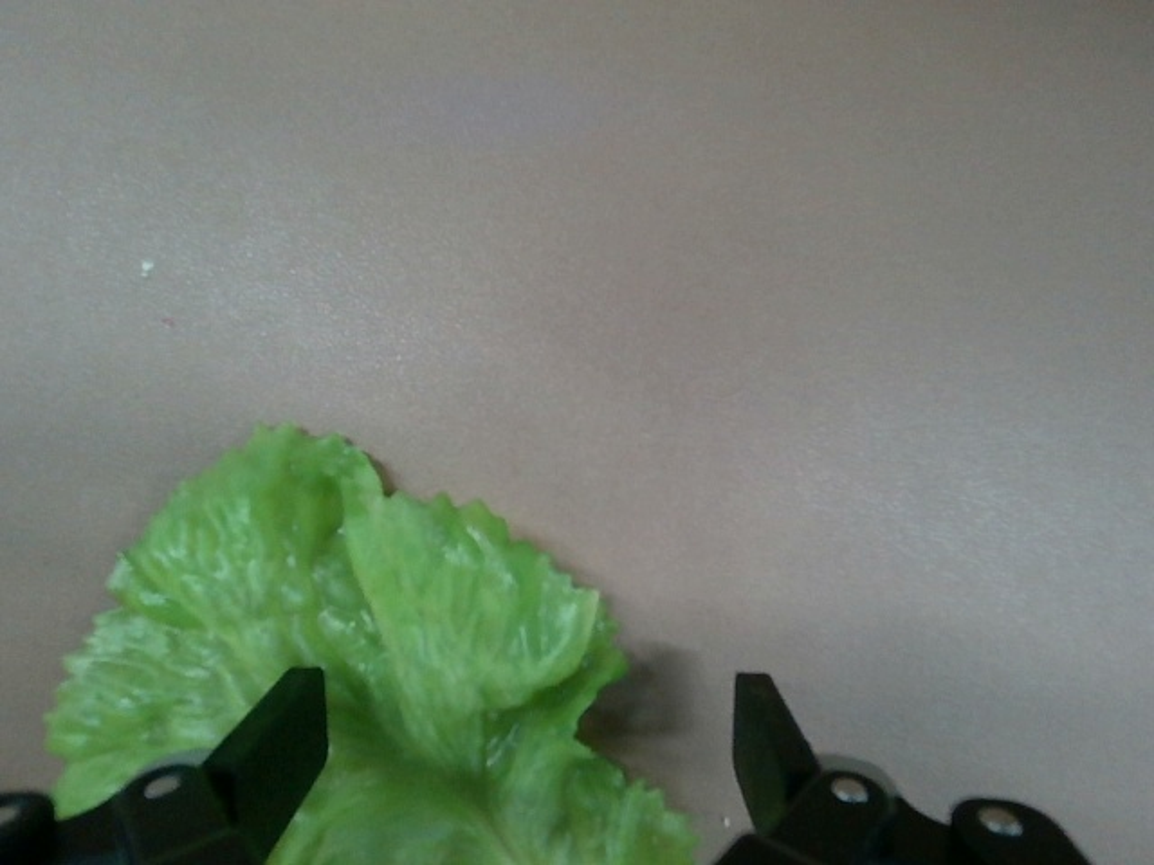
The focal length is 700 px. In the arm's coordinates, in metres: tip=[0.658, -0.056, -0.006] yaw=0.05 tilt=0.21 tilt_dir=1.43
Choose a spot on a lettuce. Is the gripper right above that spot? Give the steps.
Lettuce: at (466, 656)
Where the gripper would land: (535, 689)
Error right in the image ≈ -0.013 m
Error up in the image ≈ 0.014 m
Image right, in the arm's axes = (cos(yaw), sin(yaw)) = (cos(0.05), sin(0.05)) = (0.999, 0.050)
Image up, in the arm's axes = (-sin(yaw), cos(yaw)) = (-0.050, 0.999)
Move = error right · image right + error up · image up = -0.013 · (0.999, 0.050) + 0.014 · (-0.050, 0.999) = (-0.014, 0.013) m
Goal = tip + move = (0.658, -0.056) + (-0.014, 0.013) = (0.644, -0.043) m
Distance to move = √((-0.014)² + 0.013²) = 0.019 m
Lined up (within 0.02 m)? 0.019 < 0.02, so yes
